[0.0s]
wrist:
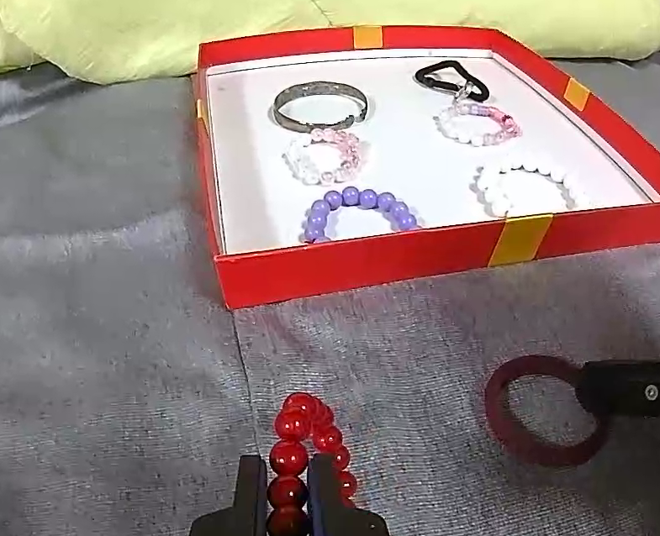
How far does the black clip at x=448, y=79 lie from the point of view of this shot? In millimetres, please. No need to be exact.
~386 mm
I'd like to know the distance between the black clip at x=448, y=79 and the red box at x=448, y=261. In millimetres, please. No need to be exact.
~223 mm
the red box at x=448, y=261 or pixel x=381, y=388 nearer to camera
pixel x=381, y=388
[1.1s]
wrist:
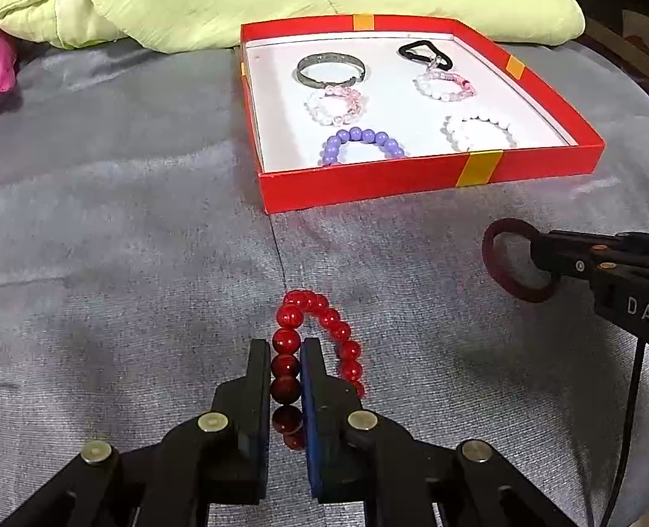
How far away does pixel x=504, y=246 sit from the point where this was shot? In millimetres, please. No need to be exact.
~198 mm
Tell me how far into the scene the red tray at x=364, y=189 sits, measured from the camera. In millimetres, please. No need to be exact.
~212 mm
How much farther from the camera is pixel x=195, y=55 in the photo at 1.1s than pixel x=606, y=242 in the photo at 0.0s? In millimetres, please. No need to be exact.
127 mm
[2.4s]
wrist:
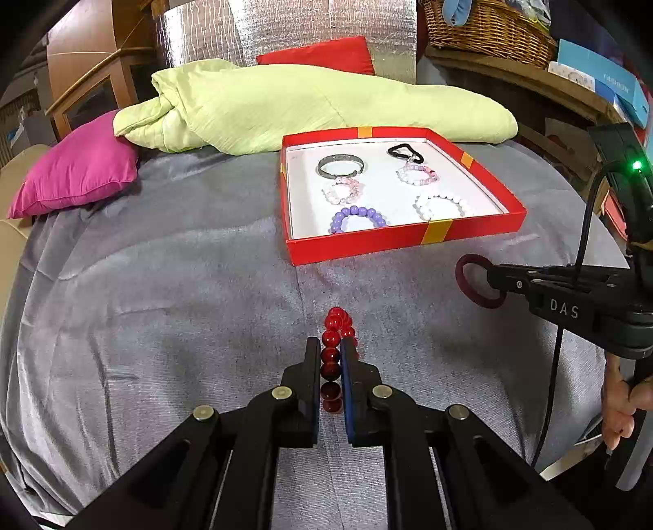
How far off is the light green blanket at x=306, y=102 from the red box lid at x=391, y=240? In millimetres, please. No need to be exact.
~320 mm
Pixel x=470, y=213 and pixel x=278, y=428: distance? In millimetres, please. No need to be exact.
~272 mm
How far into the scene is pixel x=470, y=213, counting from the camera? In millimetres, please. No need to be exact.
~236 mm
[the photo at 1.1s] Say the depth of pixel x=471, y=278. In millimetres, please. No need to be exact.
~186 mm
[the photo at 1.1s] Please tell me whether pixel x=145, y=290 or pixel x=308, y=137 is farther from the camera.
pixel x=308, y=137
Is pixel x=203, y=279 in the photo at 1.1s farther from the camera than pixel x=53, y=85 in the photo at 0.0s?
no
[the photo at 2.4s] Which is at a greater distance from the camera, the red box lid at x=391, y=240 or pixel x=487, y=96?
pixel x=487, y=96
